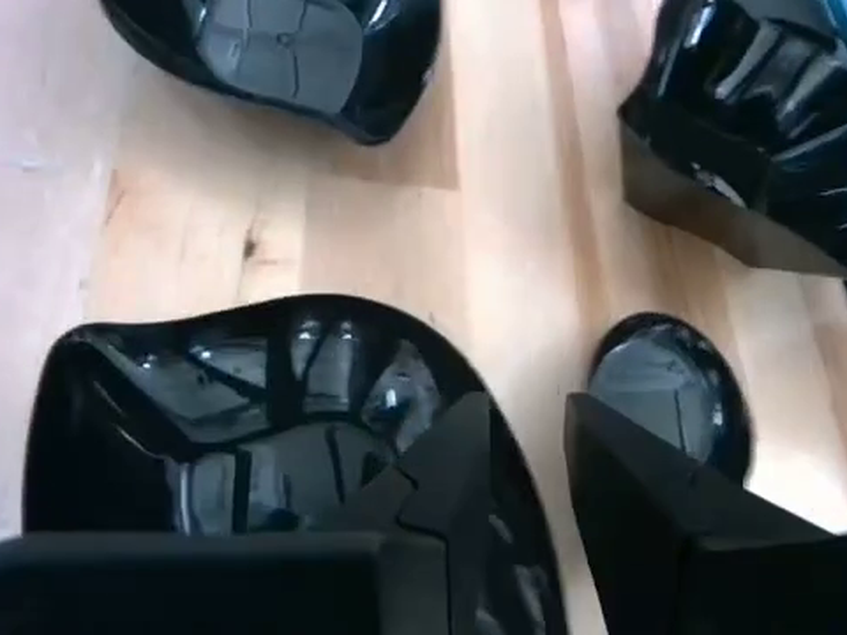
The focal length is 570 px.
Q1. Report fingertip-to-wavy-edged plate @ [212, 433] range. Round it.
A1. 6 centimetres.

